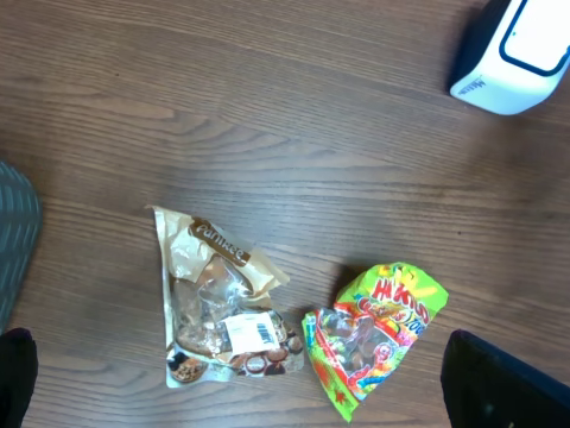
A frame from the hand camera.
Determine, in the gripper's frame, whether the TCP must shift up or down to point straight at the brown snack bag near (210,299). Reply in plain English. For pointing at the brown snack bag near (210,299), the required vertical shift in the gripper's frame is down.
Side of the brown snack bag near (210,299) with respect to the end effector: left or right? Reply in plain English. The brown snack bag near (210,299) is positioned to the gripper's left.
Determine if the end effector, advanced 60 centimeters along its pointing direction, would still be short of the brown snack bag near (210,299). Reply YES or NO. NO.
